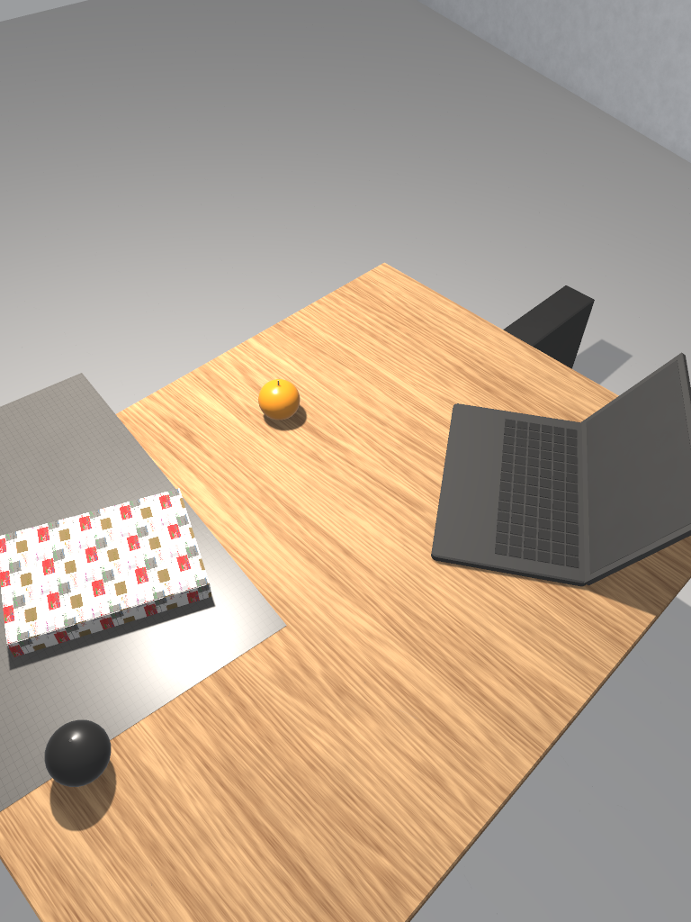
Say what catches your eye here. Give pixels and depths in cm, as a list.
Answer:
- ball (77, 753): 77.3 cm

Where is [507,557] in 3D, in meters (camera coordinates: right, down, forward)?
(0.217, 0.130, 1.015)

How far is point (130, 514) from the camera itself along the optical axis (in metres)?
1.021

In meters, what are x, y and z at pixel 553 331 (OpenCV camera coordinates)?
(0.594, -0.368, 2.160)

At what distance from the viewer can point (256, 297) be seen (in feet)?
9.427

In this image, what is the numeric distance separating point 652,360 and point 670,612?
41.44 inches

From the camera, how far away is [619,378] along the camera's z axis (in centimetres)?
261.9

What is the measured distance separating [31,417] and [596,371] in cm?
201.3

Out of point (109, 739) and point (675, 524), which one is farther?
point (675, 524)

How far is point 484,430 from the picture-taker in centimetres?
117.5

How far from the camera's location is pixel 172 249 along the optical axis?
3.074 metres

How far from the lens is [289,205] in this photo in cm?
333.2

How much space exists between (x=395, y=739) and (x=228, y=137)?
353.6 cm

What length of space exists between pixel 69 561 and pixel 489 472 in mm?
594

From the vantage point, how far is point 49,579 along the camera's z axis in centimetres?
94.9

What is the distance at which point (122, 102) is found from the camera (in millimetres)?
3993

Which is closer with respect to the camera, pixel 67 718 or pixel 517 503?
pixel 67 718

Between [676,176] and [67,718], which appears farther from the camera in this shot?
[676,176]
